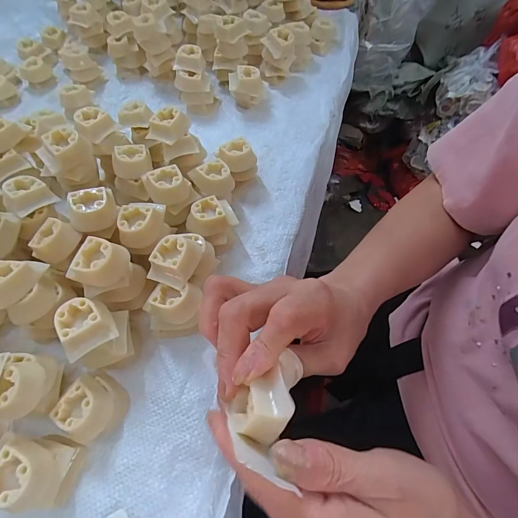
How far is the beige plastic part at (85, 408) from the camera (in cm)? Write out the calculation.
Opposite edges: (116, 381), (66, 435)
Physical size ≈ 5.7 cm
Apparent size = √((116 - 66)² + (435 - 381)²) = 74 px
Focal length ≈ 330 px
Depth = focal length × physical size / apparent size = 330 × 5.7 / 74 = 25.4 cm
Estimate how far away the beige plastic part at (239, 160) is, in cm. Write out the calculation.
Opposite edges: (226, 142), (252, 178)
Physical size ≈ 5.0 cm
Apparent size = √((252 - 226)² + (178 - 142)²) = 44 px
Depth = focal length × physical size / apparent size = 330 × 5.0 / 44 = 37.5 cm
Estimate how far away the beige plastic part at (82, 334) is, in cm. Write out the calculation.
Opposite edges: (58, 338), (110, 312)
Physical size ≈ 4.4 cm
Apparent size = √((110 - 58)² + (338 - 312)²) = 58 px
Depth = focal length × physical size / apparent size = 330 × 4.4 / 58 = 25.0 cm
